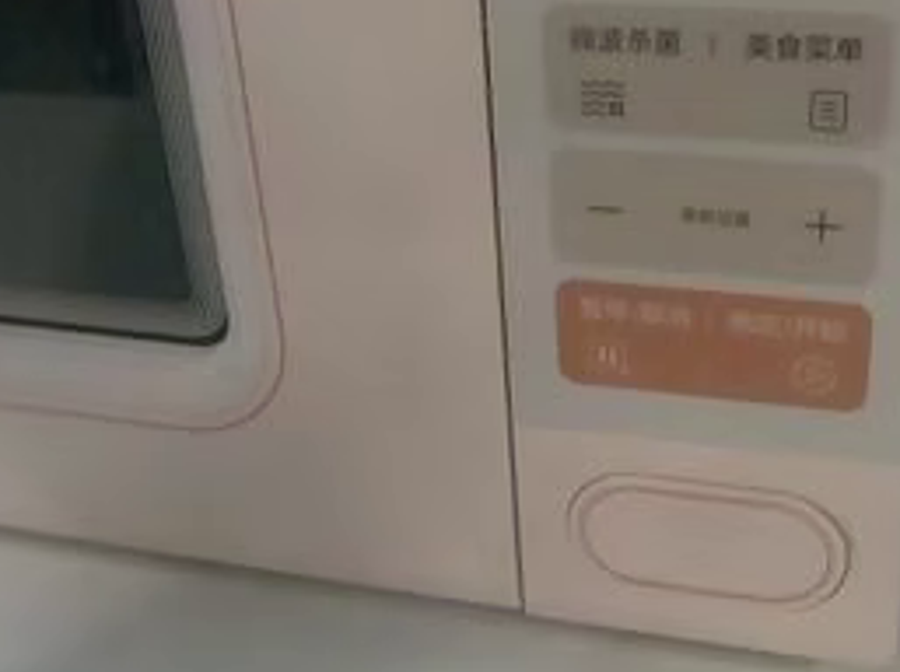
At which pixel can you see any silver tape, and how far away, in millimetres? I can't tell, because I don't see any silver tape.
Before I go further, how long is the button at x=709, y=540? 57 mm
